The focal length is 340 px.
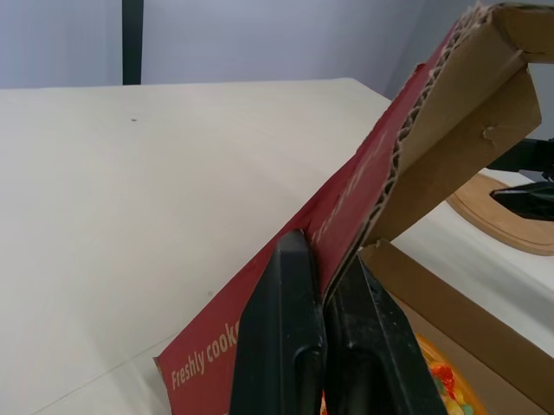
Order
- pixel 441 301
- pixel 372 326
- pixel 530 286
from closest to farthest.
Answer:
pixel 372 326, pixel 441 301, pixel 530 286

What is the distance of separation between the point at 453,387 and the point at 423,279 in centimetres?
8.7

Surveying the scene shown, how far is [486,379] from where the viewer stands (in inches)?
10.97

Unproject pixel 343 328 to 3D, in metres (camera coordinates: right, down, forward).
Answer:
(0.012, 0.021, 0.060)

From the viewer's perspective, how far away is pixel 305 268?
70mm

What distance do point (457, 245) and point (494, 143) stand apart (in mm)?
266

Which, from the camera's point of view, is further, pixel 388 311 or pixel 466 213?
pixel 466 213

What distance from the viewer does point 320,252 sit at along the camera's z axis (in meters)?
0.074

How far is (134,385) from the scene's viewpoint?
22.9cm

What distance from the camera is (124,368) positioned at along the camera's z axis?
0.772ft

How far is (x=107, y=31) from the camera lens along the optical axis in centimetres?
64.2

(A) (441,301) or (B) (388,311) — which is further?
(A) (441,301)

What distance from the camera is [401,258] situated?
0.309 m

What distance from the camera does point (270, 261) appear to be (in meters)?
0.075

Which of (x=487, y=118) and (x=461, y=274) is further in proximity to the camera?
(x=461, y=274)

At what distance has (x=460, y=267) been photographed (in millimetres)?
422

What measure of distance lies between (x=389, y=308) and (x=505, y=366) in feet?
0.961

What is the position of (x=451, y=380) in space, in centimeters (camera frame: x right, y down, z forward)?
(13.1, 13.0, 25.5)

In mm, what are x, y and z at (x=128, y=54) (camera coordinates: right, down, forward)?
(-297, -309, 673)

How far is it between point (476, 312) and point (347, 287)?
0.277 m

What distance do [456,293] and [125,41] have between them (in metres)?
0.705

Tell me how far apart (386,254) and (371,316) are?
0.264m

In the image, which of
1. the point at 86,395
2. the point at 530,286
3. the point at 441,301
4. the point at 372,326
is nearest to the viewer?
the point at 372,326
